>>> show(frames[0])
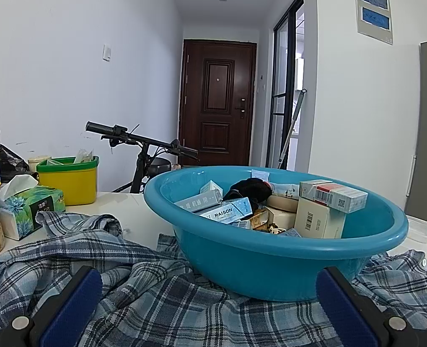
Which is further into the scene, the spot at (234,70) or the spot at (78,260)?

The spot at (234,70).

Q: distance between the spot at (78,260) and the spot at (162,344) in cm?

~14.2 centimetres.

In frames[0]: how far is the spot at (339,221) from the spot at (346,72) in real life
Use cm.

~153.1 centimetres.

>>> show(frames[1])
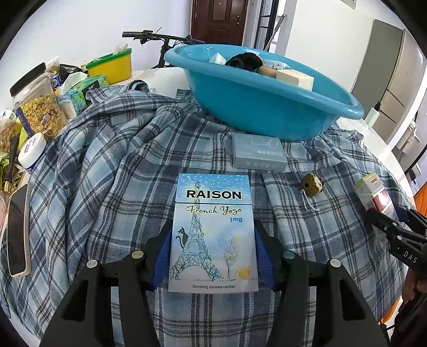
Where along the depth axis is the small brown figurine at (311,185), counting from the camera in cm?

~16.3 centimetres.

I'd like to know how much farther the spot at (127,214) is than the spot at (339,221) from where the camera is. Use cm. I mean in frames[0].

~13.2 centimetres.

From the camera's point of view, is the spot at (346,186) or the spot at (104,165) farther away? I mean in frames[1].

The spot at (346,186).

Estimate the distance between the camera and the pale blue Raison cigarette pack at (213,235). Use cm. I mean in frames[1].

~10.2 centimetres.

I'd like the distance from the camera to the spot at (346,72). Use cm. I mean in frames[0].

~146.9 centimetres.

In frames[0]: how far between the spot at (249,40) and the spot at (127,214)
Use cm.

~415.2 centimetres.

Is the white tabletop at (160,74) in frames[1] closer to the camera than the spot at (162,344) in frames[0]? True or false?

False.

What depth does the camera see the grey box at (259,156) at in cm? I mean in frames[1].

~17.7 centimetres.

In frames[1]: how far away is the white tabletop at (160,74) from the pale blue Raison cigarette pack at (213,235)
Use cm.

~45.7 centimetres.

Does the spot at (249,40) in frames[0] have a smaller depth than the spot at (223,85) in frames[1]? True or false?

False.

